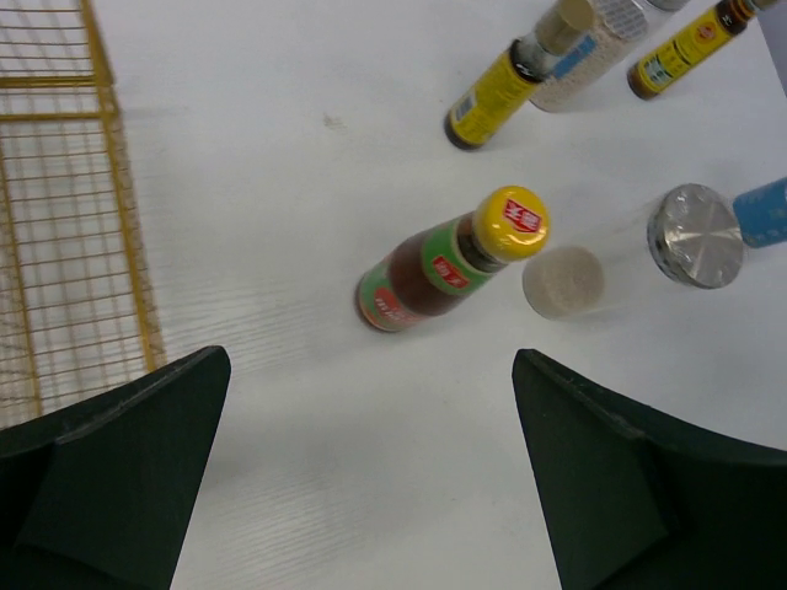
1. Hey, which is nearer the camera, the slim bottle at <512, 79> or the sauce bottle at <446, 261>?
Going with the sauce bottle.
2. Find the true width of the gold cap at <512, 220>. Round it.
The gold cap at <512, 220>: about 3 centimeters.
